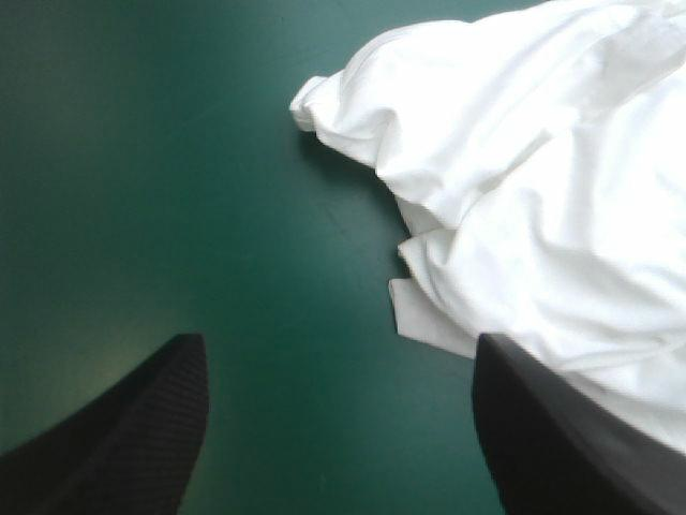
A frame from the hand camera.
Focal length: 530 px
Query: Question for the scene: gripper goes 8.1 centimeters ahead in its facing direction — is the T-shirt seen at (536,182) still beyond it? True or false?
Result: true
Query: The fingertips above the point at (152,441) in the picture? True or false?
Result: true
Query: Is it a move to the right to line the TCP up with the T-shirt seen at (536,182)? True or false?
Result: true
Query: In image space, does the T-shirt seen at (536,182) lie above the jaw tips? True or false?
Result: true
